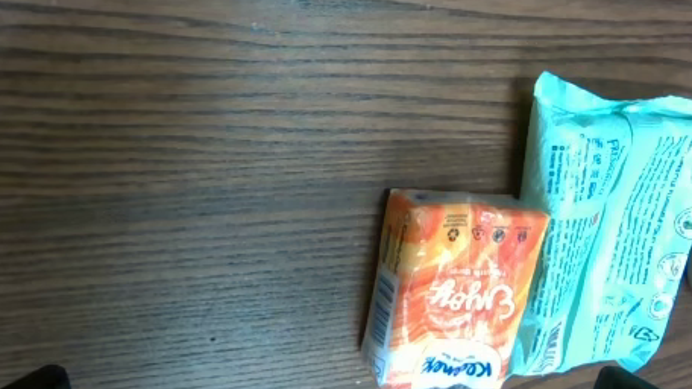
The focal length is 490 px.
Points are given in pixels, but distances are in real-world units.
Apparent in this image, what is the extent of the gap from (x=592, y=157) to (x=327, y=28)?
0.100 metres

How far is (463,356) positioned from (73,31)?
0.168 m

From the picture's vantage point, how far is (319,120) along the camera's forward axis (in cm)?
16.9

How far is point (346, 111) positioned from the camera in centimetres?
17.1

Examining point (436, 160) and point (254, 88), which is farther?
point (436, 160)

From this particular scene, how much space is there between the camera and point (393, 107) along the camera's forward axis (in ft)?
0.573

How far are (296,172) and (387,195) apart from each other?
0.117 ft

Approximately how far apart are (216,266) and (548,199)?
0.394ft

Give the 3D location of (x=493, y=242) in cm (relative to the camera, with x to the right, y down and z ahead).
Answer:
(5.1, 1.7, 17.1)

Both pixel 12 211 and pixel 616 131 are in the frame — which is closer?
pixel 12 211

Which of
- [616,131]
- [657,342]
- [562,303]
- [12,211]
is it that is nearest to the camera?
[12,211]

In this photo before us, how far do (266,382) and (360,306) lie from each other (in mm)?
49

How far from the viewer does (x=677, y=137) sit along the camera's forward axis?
7.03 inches

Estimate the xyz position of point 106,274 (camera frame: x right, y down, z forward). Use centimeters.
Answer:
(-8.2, 2.7, 16.3)

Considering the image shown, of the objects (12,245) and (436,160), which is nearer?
(12,245)

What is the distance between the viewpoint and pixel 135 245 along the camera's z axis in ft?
0.536

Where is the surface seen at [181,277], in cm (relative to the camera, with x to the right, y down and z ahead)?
(-5.8, 2.9, 17.1)

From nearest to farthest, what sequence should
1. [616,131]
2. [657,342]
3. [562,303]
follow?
1. [616,131]
2. [562,303]
3. [657,342]

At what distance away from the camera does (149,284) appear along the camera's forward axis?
0.169m

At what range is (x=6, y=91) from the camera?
14.0cm

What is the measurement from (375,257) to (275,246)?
0.039 m

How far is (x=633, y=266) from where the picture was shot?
195 millimetres

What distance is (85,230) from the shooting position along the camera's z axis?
15.7cm
